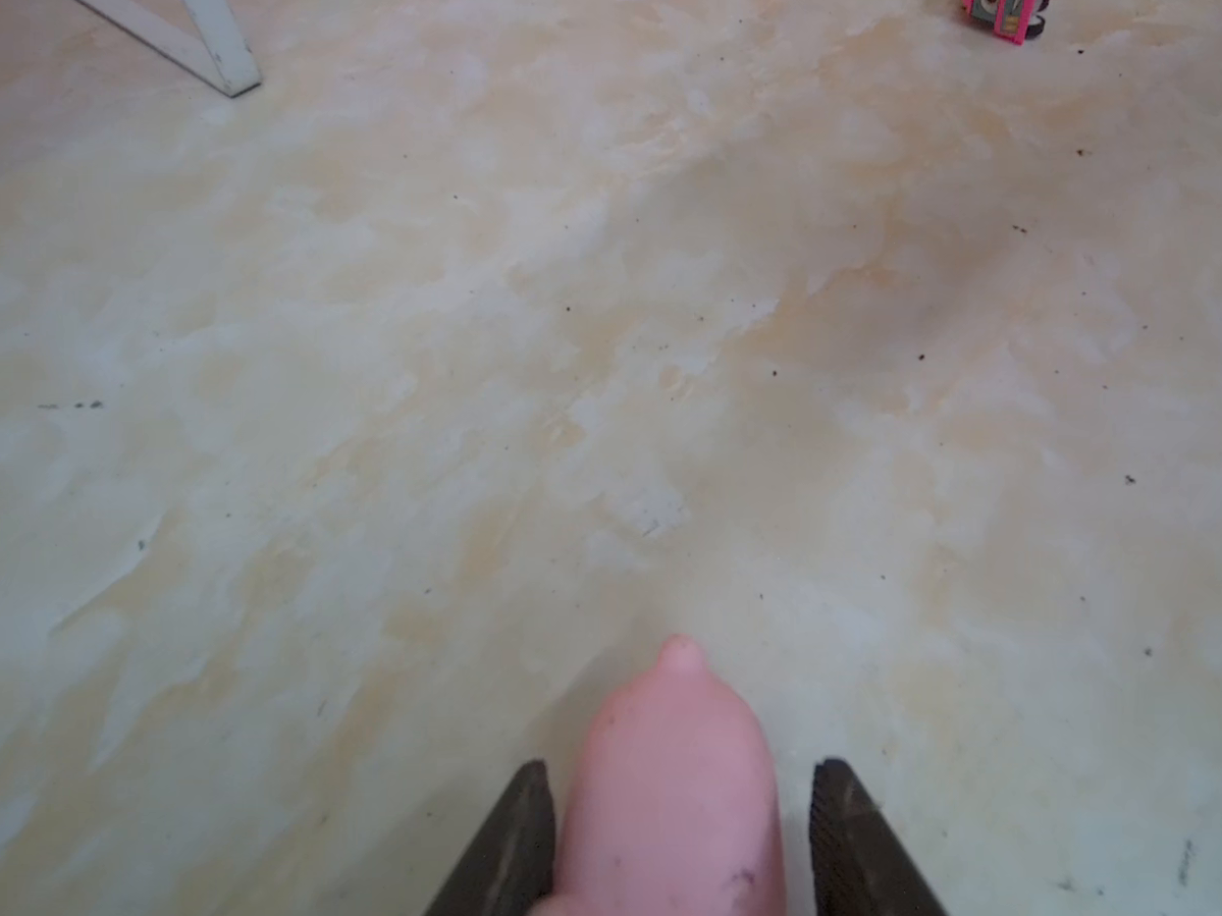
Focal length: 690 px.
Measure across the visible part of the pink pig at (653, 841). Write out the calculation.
Physical span ≈ 2.8 cm
Endpoints: (558, 860), (779, 818)
Apparent span = √((779 - 558)² + (860 - 818)²) = 225 px
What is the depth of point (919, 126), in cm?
22.1
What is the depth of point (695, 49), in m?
0.250
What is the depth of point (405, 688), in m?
0.121
